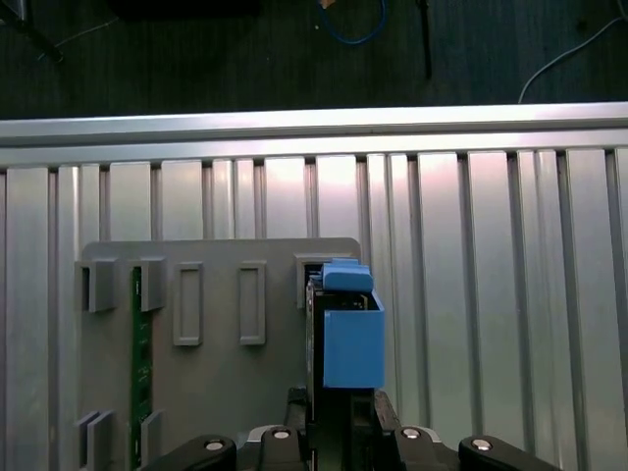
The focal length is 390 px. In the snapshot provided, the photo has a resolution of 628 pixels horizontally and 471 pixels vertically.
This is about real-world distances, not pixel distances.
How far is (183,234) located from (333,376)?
20.1cm

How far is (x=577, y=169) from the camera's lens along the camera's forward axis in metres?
0.303

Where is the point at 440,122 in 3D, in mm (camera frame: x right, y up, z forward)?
(98, 91, 300)

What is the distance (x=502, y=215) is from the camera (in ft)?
0.984

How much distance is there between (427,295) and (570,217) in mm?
130

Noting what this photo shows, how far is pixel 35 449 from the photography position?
0.927ft

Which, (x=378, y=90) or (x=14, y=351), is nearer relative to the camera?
(x=14, y=351)

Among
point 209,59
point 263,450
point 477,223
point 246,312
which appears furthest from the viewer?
point 209,59

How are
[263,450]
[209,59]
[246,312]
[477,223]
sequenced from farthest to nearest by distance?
[209,59] → [477,223] → [246,312] → [263,450]

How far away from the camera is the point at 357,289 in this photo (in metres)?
0.139

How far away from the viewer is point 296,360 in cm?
28.2

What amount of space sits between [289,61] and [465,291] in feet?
3.407

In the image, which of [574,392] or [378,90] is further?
[378,90]

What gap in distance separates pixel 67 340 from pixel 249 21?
3.708 ft

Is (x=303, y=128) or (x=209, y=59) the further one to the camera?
(x=209, y=59)

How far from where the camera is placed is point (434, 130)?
0.305 metres

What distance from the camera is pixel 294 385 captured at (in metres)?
0.281

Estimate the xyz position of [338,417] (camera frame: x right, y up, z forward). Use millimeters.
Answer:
(8, -61, 132)

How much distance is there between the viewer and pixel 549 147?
30.3 cm

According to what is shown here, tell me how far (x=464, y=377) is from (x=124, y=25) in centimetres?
132.0

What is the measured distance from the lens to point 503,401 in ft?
0.960

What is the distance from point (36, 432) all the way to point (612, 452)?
0.432 metres

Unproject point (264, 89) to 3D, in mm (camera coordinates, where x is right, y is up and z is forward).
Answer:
(-147, 441, 1138)
